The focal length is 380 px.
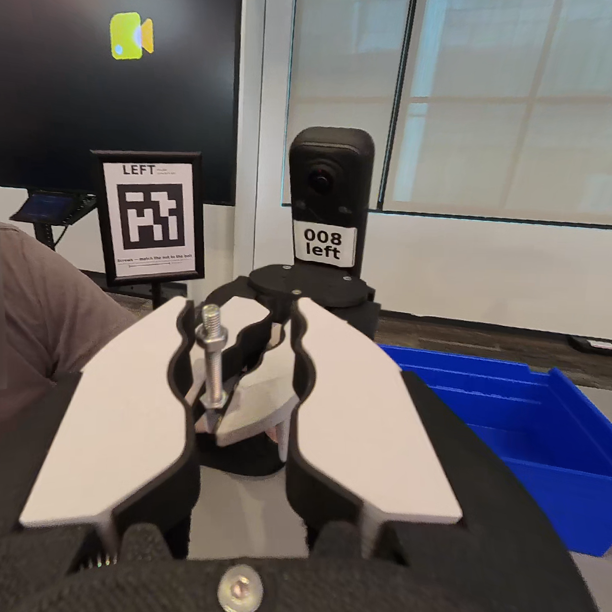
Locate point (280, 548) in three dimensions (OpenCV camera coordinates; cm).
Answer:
(-2.7, 23.3, 36.0)

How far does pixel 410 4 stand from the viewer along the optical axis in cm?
251.1

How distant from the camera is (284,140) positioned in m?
2.762

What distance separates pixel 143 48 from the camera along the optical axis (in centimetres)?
131.7

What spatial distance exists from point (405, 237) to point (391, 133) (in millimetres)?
696

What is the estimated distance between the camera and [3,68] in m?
1.403

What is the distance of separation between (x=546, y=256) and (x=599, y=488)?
2.767 metres

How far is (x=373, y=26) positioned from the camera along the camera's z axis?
8.410 ft

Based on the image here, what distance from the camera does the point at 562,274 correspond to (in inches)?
110.53

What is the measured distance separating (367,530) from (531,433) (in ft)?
1.964

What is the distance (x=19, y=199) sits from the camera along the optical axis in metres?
2.508

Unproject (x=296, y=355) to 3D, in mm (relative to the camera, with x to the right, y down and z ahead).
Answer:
(-4, 14, 105)

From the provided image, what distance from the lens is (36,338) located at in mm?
357

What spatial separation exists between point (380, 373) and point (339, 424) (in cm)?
2.1

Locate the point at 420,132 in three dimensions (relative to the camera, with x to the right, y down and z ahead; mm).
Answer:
(709, -1124, 2721)

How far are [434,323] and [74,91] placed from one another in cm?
262.8

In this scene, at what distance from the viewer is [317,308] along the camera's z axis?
0.122 meters
